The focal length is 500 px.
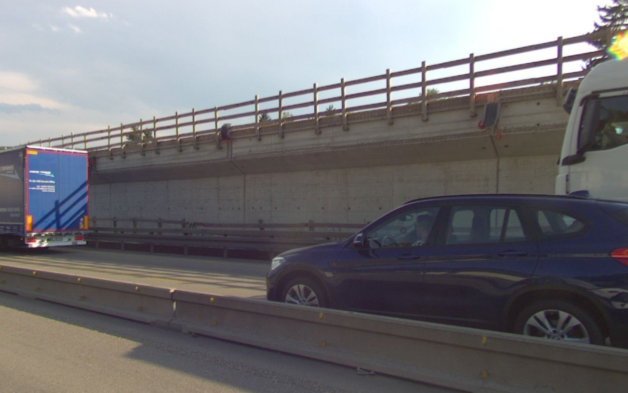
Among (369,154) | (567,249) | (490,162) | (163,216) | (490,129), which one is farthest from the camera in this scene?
(163,216)

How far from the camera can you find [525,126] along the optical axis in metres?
14.4

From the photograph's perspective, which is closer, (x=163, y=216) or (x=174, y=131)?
(x=174, y=131)

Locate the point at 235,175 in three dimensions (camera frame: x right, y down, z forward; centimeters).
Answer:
(-339, -87, 2121)

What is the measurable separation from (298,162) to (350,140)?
244 centimetres

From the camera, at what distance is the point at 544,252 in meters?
4.76

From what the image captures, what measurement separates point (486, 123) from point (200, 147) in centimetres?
1165

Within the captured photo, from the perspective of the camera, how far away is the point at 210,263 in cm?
1512

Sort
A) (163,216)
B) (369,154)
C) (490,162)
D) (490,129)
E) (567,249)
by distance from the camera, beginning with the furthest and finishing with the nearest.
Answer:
(163,216)
(369,154)
(490,162)
(490,129)
(567,249)

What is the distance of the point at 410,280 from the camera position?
209 inches

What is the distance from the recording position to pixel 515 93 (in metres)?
14.5

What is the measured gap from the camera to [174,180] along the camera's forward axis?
23.5 meters

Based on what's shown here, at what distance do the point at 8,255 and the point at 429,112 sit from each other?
16319 millimetres

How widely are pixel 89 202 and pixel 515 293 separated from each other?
17.2m

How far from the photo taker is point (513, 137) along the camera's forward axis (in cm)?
1470

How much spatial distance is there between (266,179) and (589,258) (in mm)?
16519

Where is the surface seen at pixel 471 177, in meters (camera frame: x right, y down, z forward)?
(4.73, -0.56, 16.11)

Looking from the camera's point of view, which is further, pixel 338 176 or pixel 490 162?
pixel 338 176

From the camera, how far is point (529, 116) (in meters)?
14.3

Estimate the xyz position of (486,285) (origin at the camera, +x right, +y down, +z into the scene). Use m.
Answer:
(1.58, 0.80, 4.92)

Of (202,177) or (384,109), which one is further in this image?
(202,177)

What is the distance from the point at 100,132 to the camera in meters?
25.2

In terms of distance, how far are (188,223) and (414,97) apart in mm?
12219
